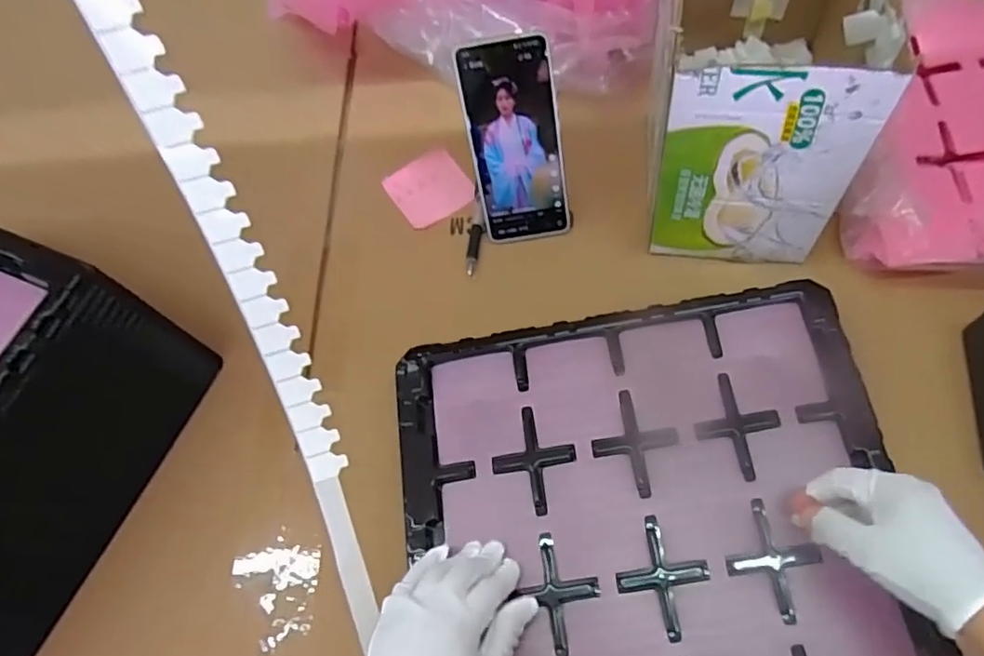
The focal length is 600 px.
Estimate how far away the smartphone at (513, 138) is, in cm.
52.5
